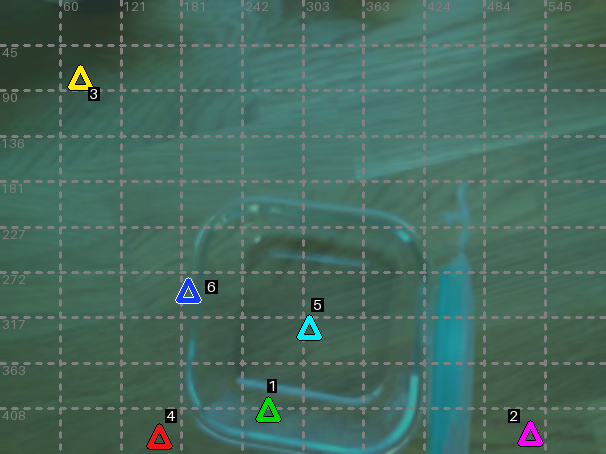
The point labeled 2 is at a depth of 33.0 cm.
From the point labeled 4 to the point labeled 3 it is 23.1 cm.
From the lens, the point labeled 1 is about 34.3 cm away.
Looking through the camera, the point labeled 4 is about 35.0 cm away.
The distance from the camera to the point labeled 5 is 34.5 cm.
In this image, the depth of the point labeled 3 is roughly 36.7 cm.
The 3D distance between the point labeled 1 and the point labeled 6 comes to 8.7 cm.
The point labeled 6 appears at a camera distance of 35.4 cm.
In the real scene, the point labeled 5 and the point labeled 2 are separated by 14.1 cm, point to point.
